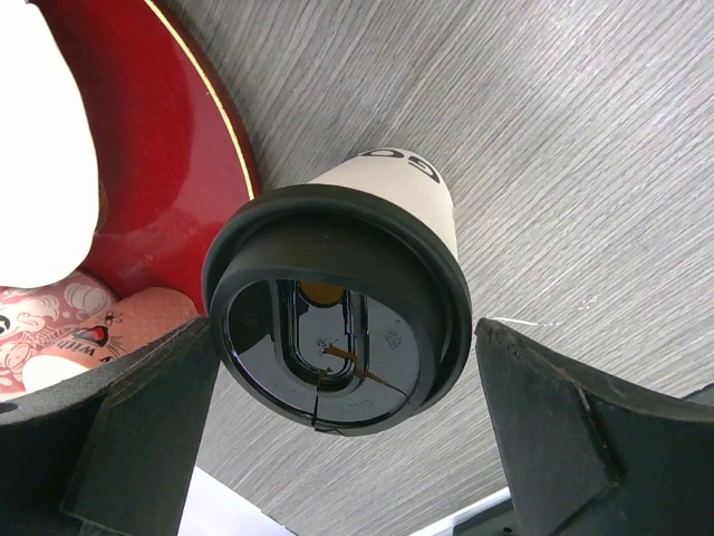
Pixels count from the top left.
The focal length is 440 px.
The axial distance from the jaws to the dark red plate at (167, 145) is 13.1 centimetres.
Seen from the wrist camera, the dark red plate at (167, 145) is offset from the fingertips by 10.3 centimetres to the left.
